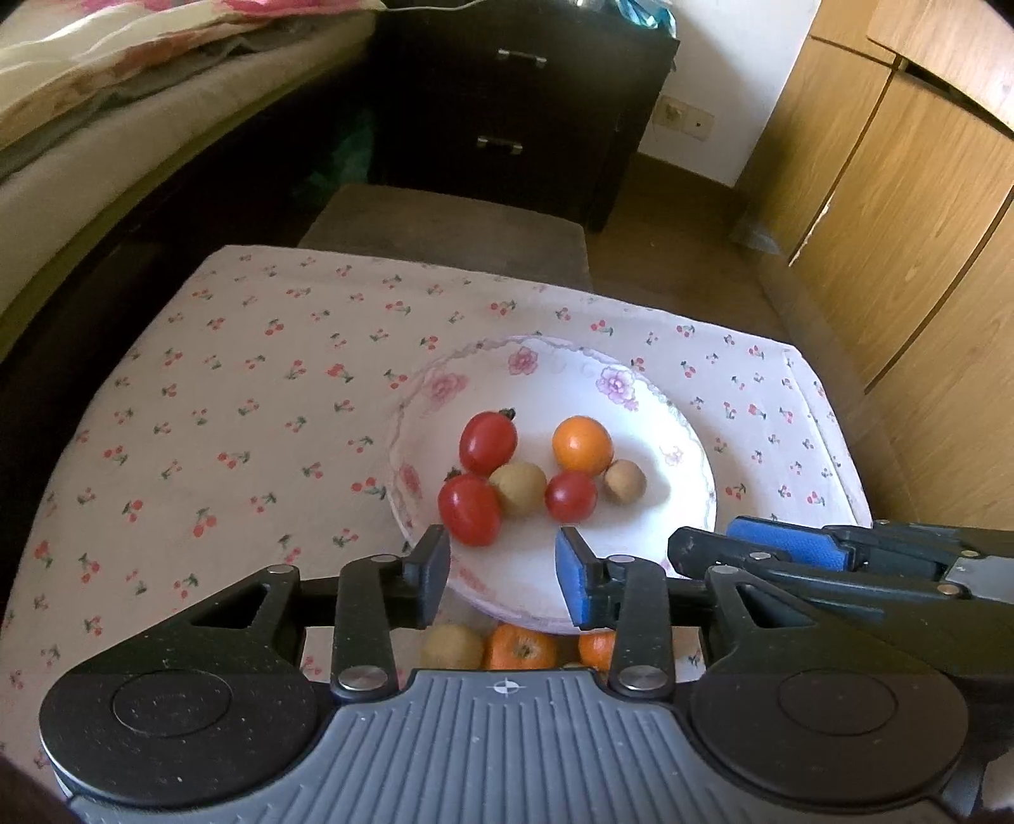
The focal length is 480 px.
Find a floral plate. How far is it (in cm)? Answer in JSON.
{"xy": [551, 381], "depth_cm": 30.5}
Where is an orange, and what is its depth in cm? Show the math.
Location: (582, 444)
Endpoints: (552, 437), (613, 451)
Size in the image = √((613 − 552)² + (451 − 437)²) = 63 px
Physical size ≈ 3.5 cm
Distance = focal length × physical size / size in the image = 480 × 3.5 / 63 = 26.7 cm
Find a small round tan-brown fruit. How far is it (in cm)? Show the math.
Location: (519, 485)
Endpoints: (510, 463), (533, 512)
Size in the image = √((533 − 510)² + (512 − 463)²) = 54 px
Physical size ≈ 2.8 cm
Distance = focal length × physical size / size in the image = 480 × 2.8 / 54 = 24.9 cm
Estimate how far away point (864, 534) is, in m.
0.138
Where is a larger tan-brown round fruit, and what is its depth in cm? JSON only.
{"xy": [449, 644], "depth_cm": 18.9}
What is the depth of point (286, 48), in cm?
38.8
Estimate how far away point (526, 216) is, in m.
0.484
